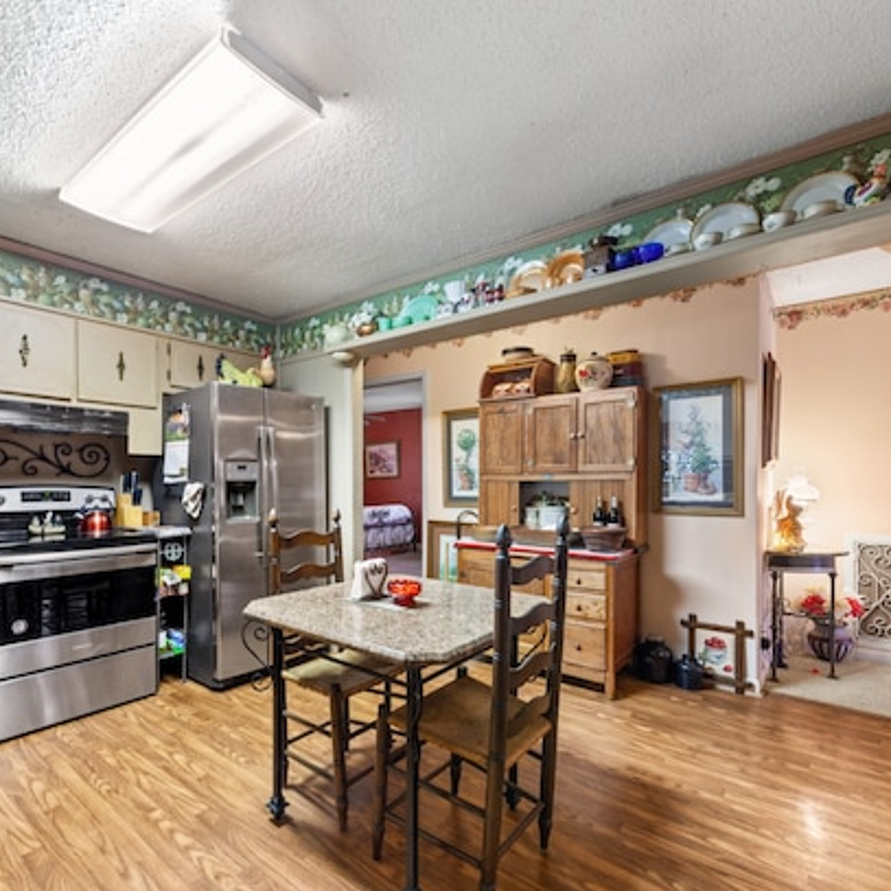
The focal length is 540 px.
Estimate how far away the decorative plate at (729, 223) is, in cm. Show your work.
Edge pixels: (692, 233), (760, 217)
True span ~ 28.6 cm
Span in the image = sqrt((760 - 692)**2 + (233 - 217)**2) = 70 px
Depth = focal length * true span / span in the image = 540 * 28.6 / 70 = 220.6 cm
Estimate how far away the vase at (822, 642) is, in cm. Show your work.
Edge pixels: (807, 640), (854, 640)
True span ~ 31.6 cm
Span in the image = 854 - 807 = 47 px
Depth = focal length * true span / span in the image = 540 * 31.6 / 47 = 363.1 cm
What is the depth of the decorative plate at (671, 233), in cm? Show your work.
Edge pixels: (642, 242), (692, 242)
True span ~ 21.4 cm
Span in the image = 692 - 642 = 50 px
Depth = focal length * true span / span in the image = 540 * 21.4 / 50 = 231.1 cm
